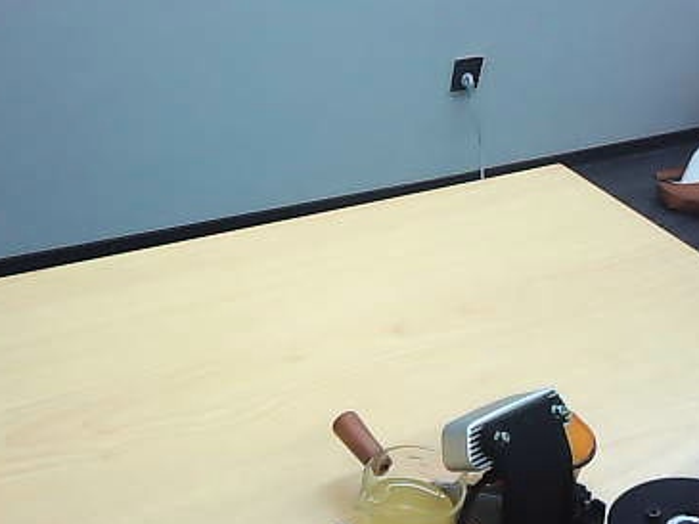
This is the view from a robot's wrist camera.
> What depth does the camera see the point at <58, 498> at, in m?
0.527 metres
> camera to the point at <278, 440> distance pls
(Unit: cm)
58.7 centimetres
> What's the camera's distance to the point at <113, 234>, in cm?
210.4 centimetres
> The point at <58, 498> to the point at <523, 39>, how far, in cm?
214.7 centimetres
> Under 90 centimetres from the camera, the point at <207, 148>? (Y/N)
N
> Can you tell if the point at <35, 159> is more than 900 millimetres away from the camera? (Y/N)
Y
